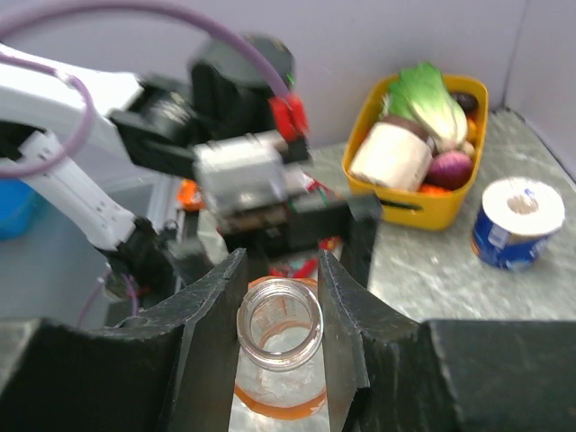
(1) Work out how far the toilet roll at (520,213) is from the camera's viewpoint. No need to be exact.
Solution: 0.50 metres.
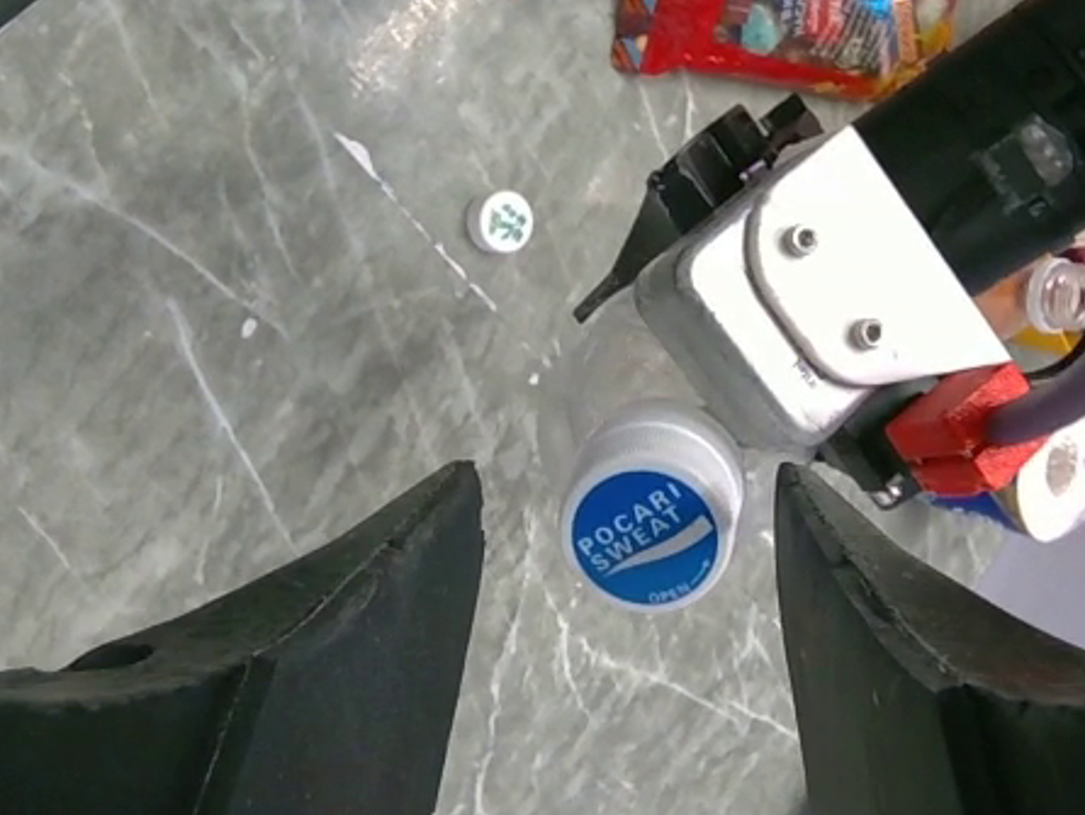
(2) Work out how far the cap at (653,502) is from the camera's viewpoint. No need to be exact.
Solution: 0.16 metres.
